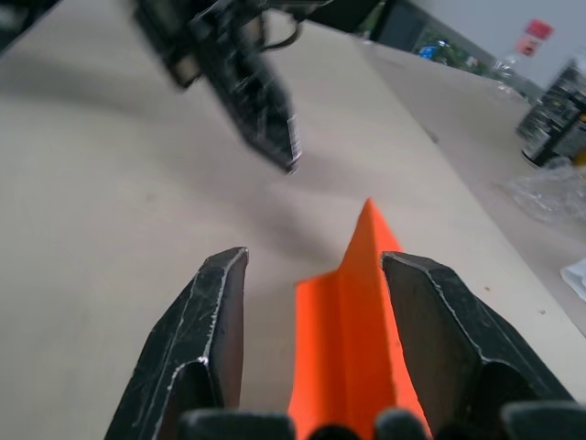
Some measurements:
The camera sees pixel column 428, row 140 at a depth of 40 cm.
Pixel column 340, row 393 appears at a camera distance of 15 cm.
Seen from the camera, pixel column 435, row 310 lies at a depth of 7 cm.
